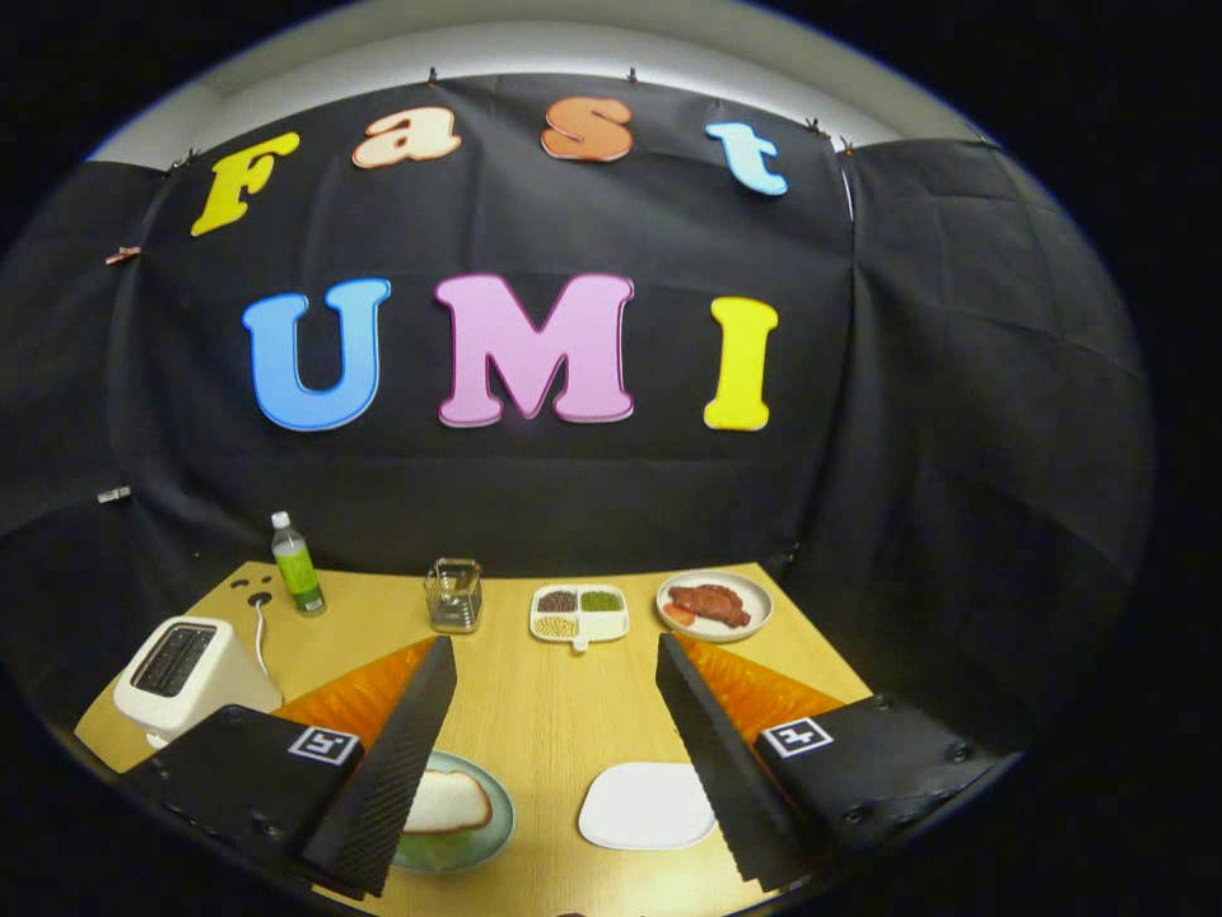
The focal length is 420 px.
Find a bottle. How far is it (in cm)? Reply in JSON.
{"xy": [294, 566], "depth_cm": 59.8}
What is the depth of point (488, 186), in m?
0.630
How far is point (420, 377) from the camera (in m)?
0.734
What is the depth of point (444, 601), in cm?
63.1
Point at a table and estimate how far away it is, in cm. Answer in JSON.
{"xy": [535, 713], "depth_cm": 44.9}
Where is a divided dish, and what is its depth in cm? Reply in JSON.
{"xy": [579, 615], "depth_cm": 64.6}
